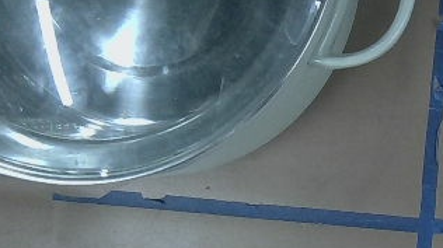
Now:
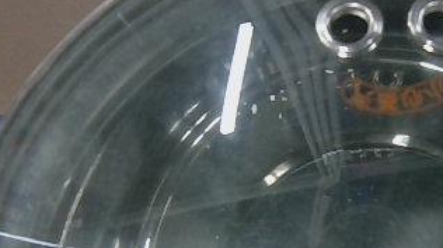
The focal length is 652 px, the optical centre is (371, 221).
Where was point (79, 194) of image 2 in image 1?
out of view
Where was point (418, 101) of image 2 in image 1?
out of view
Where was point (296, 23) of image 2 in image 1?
out of view
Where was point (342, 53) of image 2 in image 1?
out of view
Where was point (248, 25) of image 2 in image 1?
out of view
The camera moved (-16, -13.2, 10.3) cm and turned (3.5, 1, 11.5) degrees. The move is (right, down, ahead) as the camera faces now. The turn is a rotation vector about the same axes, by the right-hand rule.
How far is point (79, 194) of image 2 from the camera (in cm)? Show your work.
Match in image 1: out of view, so can't triangulate
Depth: about 19.1 cm
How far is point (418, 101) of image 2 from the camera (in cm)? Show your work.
Match in image 1: out of view, so can't triangulate
Depth: about 21.5 cm
